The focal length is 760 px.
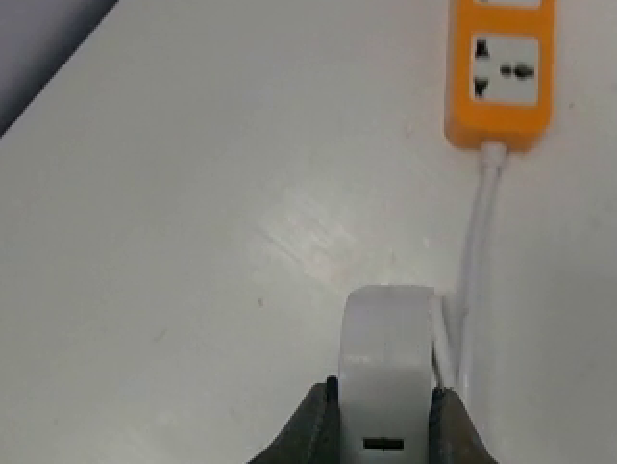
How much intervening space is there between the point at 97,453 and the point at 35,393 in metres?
0.042

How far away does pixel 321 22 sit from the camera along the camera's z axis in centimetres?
40.8

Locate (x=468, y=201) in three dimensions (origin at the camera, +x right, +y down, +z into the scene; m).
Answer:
(0.083, -0.016, 0.388)

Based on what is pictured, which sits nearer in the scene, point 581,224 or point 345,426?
point 345,426

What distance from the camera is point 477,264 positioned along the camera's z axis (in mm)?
382

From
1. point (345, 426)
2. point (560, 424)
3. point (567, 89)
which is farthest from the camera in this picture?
point (567, 89)

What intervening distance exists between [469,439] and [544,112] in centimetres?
28.4

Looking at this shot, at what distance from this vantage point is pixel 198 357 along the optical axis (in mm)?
383

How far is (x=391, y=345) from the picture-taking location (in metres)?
0.130

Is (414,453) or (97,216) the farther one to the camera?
(97,216)

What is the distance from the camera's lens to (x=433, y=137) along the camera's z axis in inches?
15.54

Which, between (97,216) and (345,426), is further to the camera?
(97,216)

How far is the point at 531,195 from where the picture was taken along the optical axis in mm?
387

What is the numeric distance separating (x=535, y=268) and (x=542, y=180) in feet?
0.155

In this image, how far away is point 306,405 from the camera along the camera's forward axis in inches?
5.05

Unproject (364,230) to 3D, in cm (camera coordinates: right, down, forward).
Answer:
(2.9, -0.1, 38.9)

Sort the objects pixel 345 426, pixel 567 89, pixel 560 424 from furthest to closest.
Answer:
pixel 567 89
pixel 560 424
pixel 345 426

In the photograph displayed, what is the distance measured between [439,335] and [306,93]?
0.142 metres

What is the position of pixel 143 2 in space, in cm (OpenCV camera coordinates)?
(-8.2, -11.5, 41.4)

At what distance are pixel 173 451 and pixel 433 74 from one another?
0.233 meters

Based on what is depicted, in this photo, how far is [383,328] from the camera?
132mm

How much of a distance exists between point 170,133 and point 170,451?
0.159 metres

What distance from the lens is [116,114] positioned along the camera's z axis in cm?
40.6
